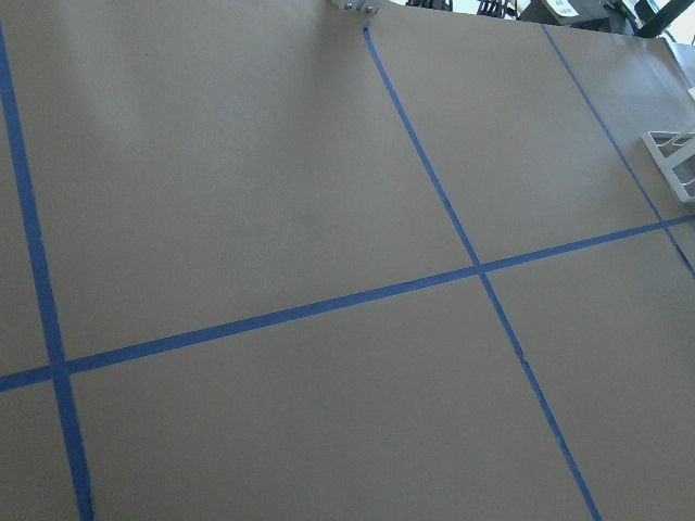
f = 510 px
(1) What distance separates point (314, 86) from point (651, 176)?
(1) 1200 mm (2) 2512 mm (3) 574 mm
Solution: 3
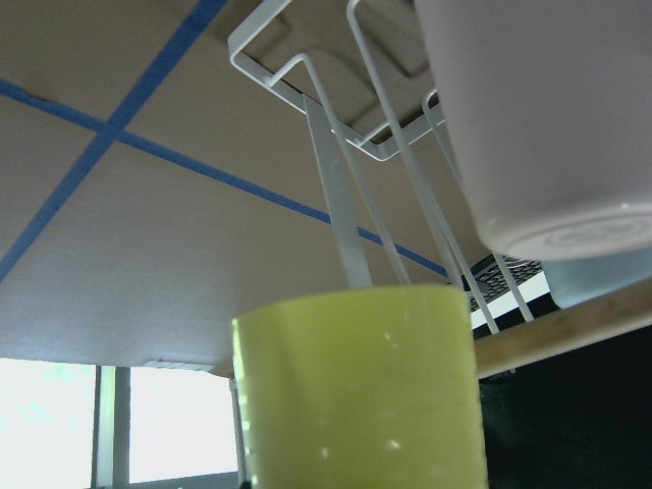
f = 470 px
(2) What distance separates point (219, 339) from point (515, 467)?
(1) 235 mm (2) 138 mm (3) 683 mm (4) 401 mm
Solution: 4
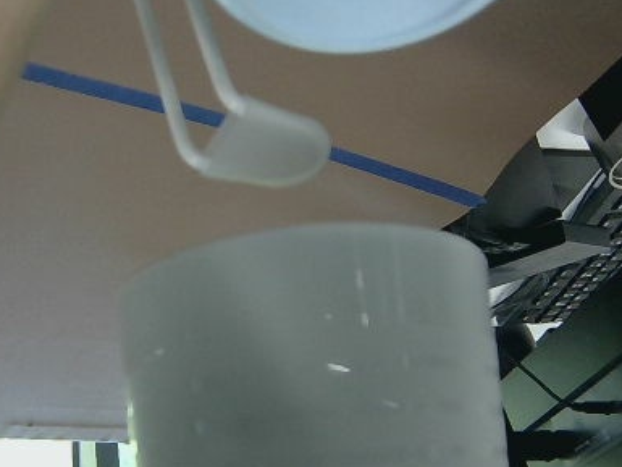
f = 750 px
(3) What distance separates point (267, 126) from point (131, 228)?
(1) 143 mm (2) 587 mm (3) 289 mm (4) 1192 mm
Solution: 3
